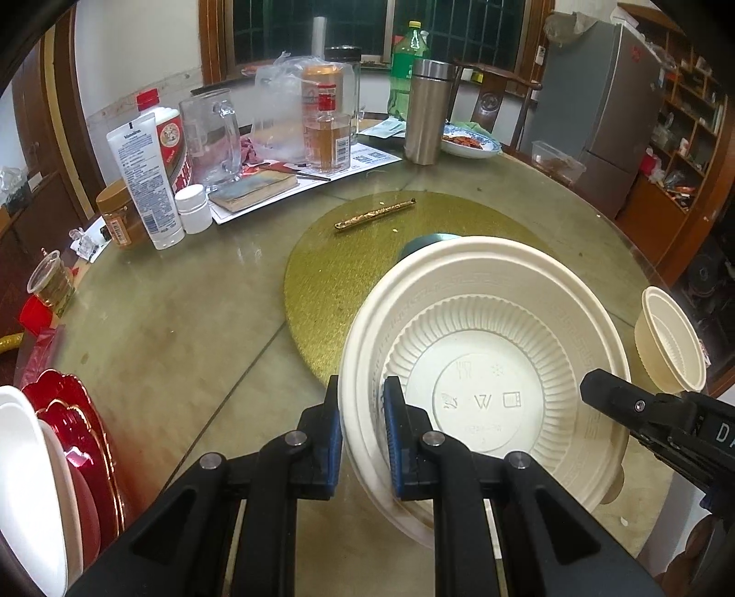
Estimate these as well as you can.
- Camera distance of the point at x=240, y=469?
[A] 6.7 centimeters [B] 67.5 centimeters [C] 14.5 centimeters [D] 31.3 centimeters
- A
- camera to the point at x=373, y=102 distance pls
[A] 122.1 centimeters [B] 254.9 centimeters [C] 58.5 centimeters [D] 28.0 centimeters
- A
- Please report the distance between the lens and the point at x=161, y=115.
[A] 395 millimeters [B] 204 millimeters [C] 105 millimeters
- B
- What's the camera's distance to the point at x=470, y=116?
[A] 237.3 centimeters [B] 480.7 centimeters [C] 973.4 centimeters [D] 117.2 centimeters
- D
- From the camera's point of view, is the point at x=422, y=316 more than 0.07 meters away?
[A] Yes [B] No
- A
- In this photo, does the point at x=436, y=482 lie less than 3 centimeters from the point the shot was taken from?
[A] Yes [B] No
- B
